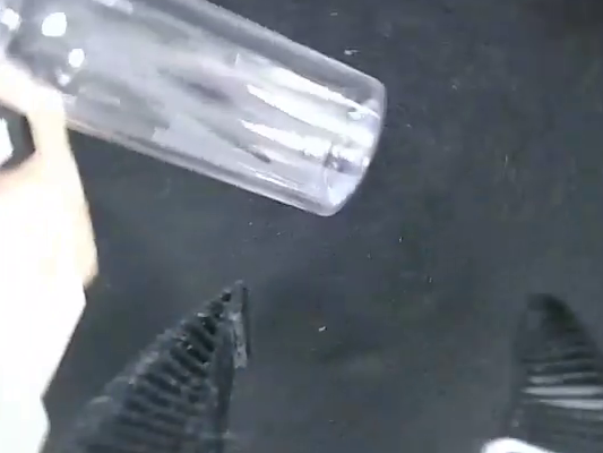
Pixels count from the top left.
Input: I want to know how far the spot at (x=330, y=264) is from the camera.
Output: 21 centimetres
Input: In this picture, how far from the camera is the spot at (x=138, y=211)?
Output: 20 centimetres
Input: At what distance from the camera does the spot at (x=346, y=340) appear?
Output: 22 centimetres
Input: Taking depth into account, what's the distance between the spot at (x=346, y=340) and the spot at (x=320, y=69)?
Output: 12 centimetres
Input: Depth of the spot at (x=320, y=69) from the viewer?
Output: 18 centimetres
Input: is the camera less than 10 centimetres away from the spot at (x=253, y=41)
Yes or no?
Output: no
